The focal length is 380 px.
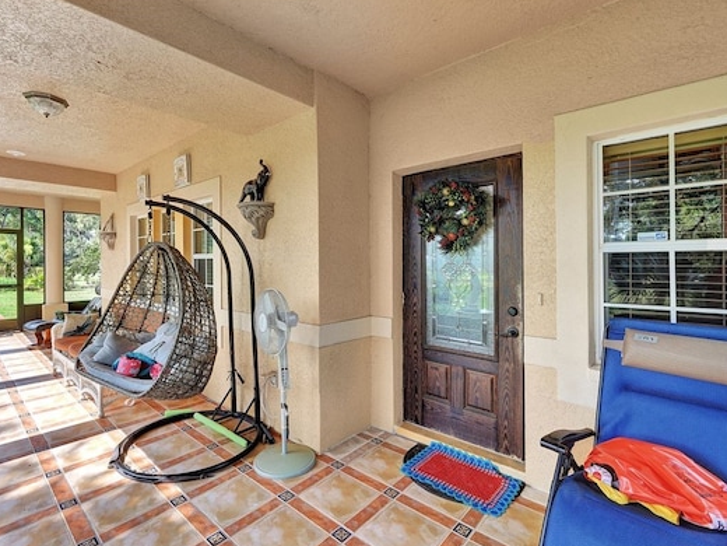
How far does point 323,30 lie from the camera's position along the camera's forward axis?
7.40 ft

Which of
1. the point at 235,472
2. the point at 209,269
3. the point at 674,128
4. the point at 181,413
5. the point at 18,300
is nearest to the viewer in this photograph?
the point at 674,128

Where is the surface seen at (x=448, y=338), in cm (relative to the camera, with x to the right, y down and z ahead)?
(66, 51, 302)

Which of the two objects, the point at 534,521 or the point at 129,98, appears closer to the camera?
the point at 534,521

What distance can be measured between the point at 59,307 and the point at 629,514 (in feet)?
29.8

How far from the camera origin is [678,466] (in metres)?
1.58

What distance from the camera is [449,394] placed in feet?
9.84

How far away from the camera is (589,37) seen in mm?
2199

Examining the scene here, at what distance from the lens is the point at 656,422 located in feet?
5.90

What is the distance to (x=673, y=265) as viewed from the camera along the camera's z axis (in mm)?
2097

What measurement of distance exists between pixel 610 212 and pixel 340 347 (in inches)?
78.6

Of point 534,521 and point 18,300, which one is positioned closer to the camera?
point 534,521

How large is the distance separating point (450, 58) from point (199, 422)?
3.52 metres

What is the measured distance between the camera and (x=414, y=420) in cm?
320

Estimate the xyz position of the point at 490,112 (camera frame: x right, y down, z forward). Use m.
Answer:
(0.84, -1.07, 2.57)

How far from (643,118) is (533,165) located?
1.82 feet

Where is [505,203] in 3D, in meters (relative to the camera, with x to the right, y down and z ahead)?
(0.98, -0.48, 2.69)

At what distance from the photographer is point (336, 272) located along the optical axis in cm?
293

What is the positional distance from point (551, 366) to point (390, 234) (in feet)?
4.80

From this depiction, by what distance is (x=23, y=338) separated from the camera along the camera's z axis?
21.6 ft

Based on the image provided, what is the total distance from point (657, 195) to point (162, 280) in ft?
14.3

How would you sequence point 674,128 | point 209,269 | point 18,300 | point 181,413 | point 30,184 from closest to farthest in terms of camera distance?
point 674,128
point 181,413
point 209,269
point 30,184
point 18,300

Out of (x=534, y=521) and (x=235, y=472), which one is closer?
(x=534, y=521)
